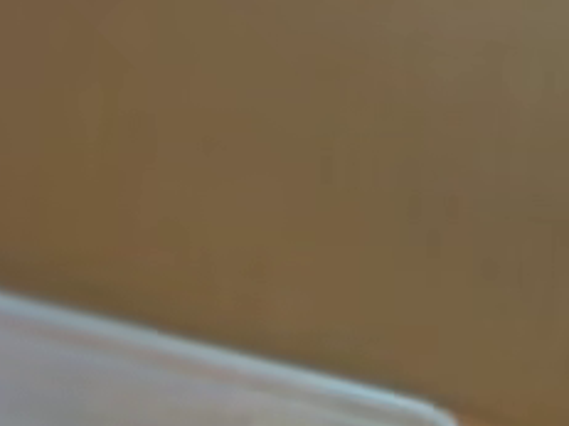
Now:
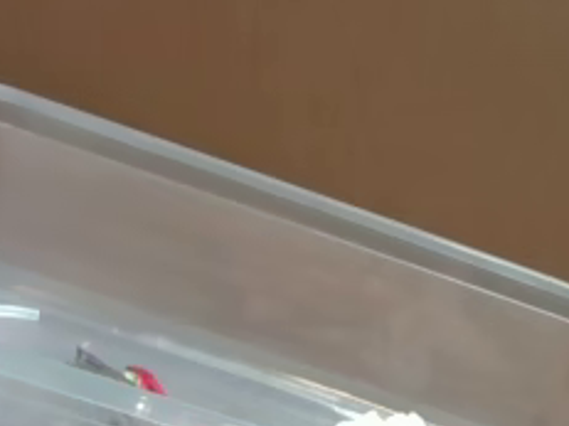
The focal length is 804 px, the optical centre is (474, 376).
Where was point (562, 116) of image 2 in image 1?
[406, 228]
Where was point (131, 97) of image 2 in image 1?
out of view
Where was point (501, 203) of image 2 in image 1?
[357, 310]
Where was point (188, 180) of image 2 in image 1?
[28, 331]
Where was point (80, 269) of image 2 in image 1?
out of view
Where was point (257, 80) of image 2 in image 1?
[107, 210]
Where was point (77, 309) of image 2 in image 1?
out of view
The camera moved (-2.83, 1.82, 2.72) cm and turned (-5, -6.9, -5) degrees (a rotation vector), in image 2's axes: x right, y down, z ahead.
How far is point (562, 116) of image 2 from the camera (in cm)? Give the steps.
Match in image 1: (406, 228)
Lens distortion: small
Corrected for the turn = (406, 228) rotated by (5, 6.9, 5) degrees = (519, 153)
Shift in x = 519 - 562 = -43 px
Pixels from centre = 519 - 474 = 45 px
Depth = (focal length × move right - pixels from centre × move ahead) / shift = (804 × (-2.83) - 45 × 2.72) / (-43) = (-2275.32 - 122.4) / (-43) = -2397.72 / (-43) = 55.8 cm
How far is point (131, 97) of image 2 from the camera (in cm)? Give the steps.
Match in image 1: out of view, so can't triangulate
Depth ≈ 57.2 cm
